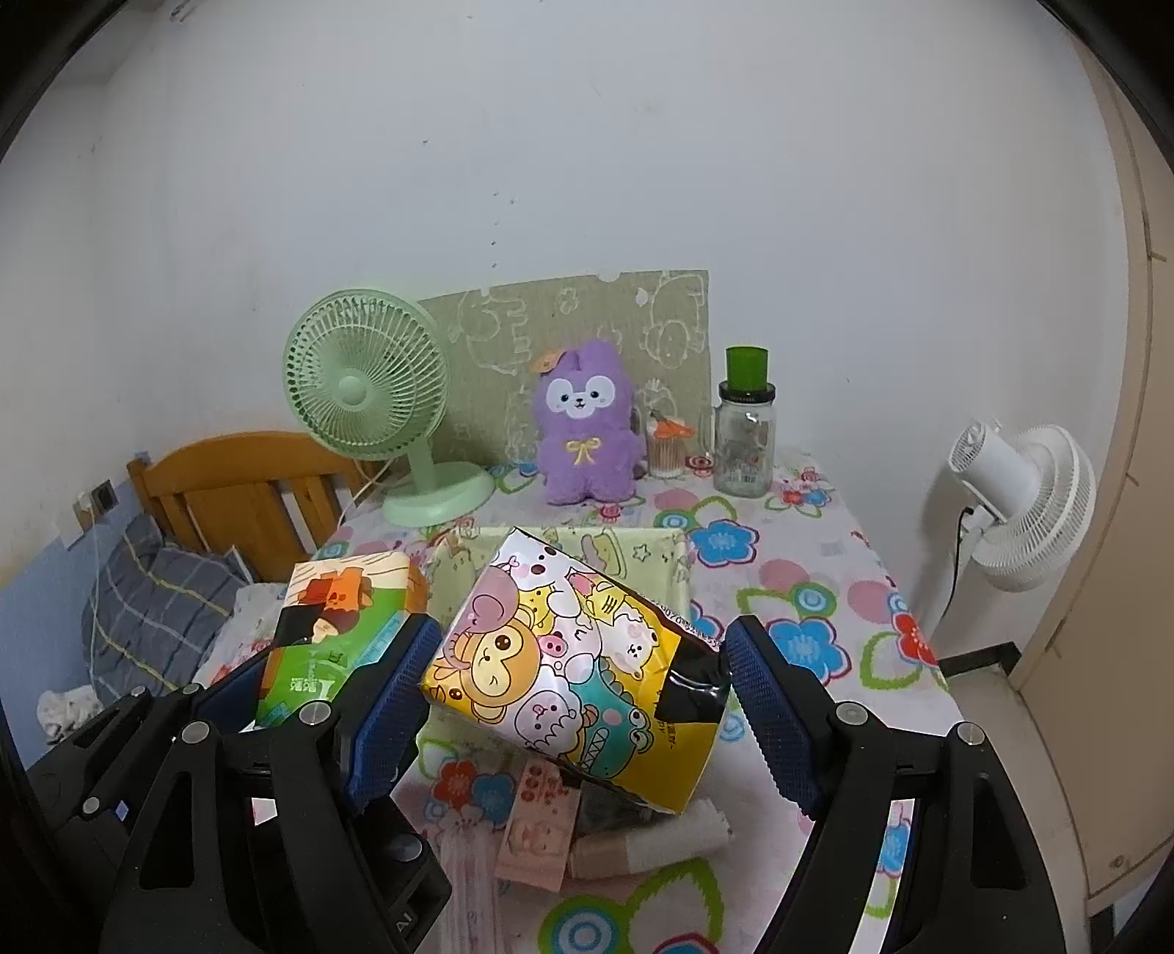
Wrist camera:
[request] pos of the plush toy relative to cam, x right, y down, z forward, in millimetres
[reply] (-1, -91, 563)
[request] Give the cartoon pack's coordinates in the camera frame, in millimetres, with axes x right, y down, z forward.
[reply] (-1, 39, 99)
